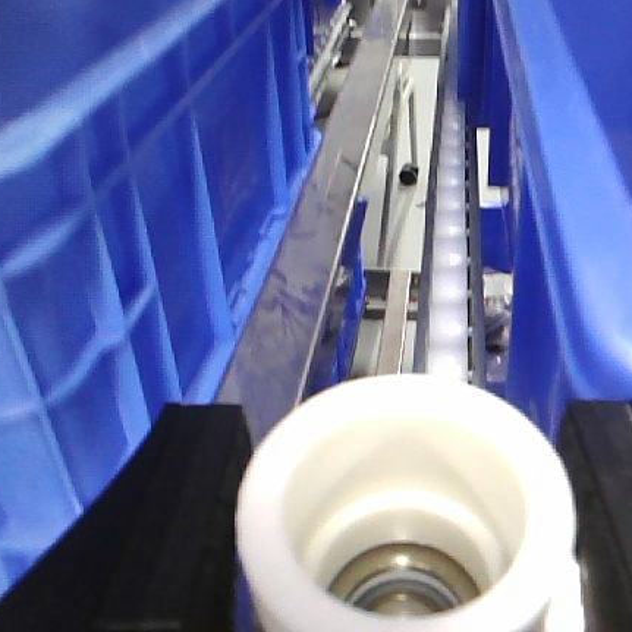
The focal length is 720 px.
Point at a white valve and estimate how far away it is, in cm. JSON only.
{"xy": [403, 496], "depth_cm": 10.2}
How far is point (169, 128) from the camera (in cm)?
27.8
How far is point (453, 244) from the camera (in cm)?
46.6
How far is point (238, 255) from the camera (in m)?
0.39
